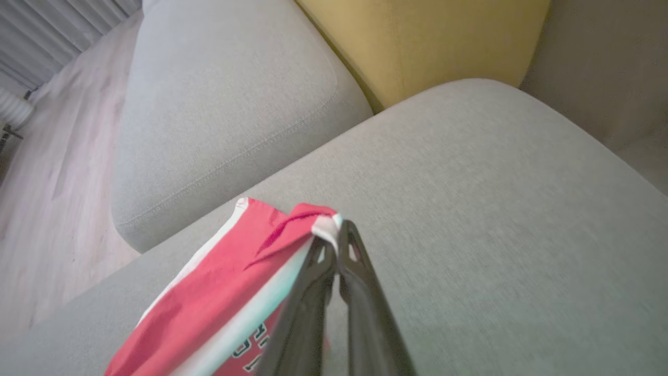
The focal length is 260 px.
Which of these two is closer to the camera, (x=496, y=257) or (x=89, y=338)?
(x=496, y=257)

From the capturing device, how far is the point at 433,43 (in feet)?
1.21

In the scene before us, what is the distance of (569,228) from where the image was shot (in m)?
0.21

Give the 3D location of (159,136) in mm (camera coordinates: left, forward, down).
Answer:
(343, 501, -144)

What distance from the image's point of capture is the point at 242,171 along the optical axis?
461 millimetres

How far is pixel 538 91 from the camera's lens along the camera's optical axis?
512mm

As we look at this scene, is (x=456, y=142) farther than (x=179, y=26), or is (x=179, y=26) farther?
(x=179, y=26)

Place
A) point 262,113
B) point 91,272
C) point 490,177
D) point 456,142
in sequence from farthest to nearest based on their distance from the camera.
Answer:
point 91,272, point 262,113, point 456,142, point 490,177

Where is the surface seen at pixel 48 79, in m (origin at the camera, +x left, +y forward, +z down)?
(2.926, 2.456, -1.332)

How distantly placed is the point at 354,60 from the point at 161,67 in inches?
19.50

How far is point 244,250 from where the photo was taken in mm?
288

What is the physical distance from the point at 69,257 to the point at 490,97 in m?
1.56

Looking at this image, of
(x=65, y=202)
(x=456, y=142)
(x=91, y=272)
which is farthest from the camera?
(x=65, y=202)

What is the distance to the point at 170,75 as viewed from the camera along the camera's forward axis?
583 mm

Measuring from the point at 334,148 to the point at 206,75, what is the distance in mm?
380

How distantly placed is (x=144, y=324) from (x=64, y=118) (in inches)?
97.15

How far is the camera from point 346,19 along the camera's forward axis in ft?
1.41

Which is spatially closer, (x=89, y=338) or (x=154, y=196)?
(x=89, y=338)

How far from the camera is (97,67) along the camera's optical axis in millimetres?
2010

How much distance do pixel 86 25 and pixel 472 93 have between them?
11.787 feet

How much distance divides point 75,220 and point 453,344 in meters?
1.61

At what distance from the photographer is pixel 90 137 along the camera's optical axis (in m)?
1.48

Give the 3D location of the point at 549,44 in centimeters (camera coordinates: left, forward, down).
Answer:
(-38.4, 44.2, -29.6)
